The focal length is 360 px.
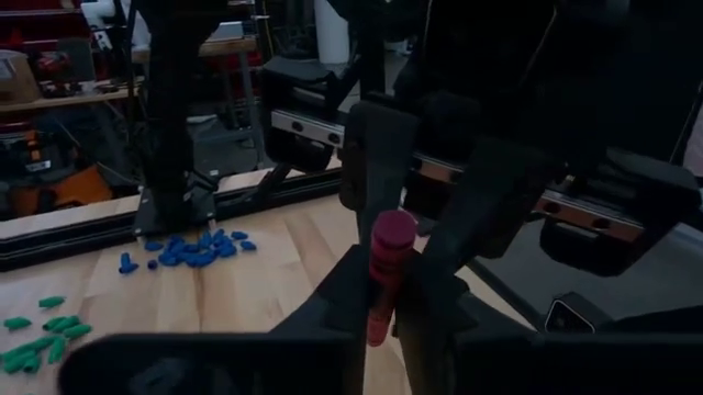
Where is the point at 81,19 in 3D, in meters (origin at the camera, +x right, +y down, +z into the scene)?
(-2.399, -1.603, 3.104)

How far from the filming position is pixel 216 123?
286.7cm

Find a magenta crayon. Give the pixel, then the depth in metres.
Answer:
[386, 267], 0.084 metres

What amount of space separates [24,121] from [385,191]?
294.1 centimetres

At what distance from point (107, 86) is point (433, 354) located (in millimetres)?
2950

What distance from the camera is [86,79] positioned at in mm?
2458

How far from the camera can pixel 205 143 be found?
2.73m

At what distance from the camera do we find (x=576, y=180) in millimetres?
152

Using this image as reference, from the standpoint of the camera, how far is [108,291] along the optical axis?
1.529 feet

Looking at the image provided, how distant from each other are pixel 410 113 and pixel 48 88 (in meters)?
2.92

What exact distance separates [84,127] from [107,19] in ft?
2.90

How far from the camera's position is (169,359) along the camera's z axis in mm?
34

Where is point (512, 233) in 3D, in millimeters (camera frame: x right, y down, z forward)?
(67, 14, 150)

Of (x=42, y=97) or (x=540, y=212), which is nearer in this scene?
(x=540, y=212)

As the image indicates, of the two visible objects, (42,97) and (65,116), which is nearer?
(42,97)

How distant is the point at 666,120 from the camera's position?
74.21 inches

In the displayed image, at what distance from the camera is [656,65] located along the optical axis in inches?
74.18

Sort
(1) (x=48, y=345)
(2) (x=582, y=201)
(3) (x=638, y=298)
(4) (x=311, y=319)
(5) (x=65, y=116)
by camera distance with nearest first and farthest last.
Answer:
1. (4) (x=311, y=319)
2. (2) (x=582, y=201)
3. (1) (x=48, y=345)
4. (3) (x=638, y=298)
5. (5) (x=65, y=116)
